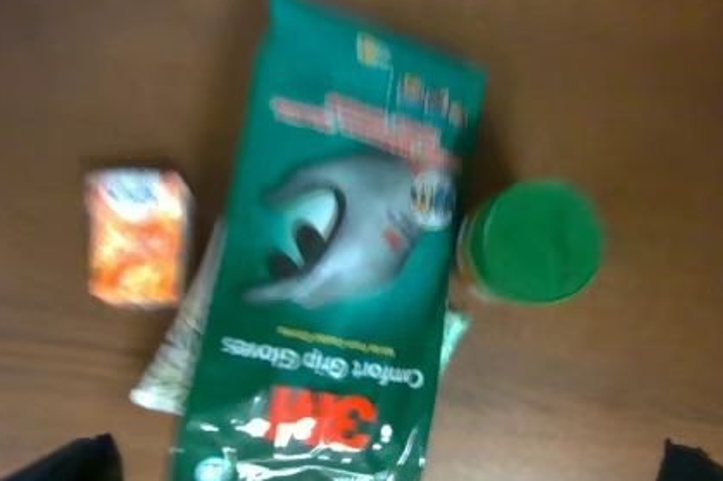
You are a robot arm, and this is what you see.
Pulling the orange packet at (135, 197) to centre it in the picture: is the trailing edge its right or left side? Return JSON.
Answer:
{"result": "left"}
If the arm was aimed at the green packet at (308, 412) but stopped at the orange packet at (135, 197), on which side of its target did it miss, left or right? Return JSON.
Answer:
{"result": "left"}
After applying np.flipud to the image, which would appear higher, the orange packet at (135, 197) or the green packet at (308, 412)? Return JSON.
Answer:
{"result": "the green packet"}
